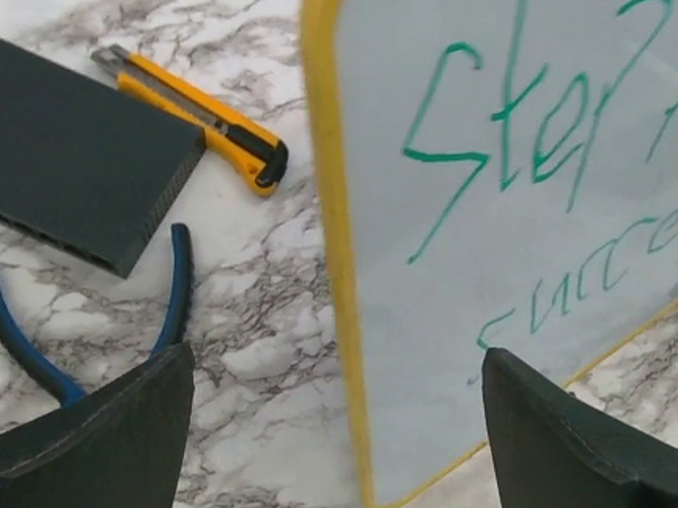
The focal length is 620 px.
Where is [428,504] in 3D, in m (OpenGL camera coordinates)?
(0.049, -0.136, -0.327)

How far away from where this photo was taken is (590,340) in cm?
32.1

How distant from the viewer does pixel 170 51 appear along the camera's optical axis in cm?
42.9

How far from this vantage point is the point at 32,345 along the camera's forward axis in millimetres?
331

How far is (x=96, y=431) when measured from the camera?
9.4 cm

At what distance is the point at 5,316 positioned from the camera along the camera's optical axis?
12.74 inches

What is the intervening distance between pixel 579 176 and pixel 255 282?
0.211 m

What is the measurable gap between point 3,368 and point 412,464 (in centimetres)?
21.7

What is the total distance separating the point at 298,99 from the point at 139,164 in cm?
12.1

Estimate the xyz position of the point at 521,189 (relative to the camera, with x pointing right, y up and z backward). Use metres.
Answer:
(0.057, 0.020, -0.190)

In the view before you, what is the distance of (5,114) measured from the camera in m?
0.362

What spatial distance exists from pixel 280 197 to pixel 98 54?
150 millimetres

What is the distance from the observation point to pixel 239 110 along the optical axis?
0.416 metres

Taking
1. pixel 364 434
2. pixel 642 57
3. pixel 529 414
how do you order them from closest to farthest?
pixel 529 414 → pixel 642 57 → pixel 364 434

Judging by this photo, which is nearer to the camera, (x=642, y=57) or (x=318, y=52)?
(x=318, y=52)

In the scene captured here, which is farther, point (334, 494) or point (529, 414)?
point (334, 494)

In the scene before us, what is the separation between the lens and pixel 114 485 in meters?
0.100

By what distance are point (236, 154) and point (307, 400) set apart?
156 millimetres

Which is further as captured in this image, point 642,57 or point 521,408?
point 642,57

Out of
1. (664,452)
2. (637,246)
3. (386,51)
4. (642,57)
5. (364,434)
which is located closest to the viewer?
(664,452)

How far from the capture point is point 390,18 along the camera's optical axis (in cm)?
12.4

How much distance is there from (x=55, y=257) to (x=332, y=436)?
18.6cm

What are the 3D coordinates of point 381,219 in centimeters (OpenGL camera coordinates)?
(1.1, 0.9, -16.1)
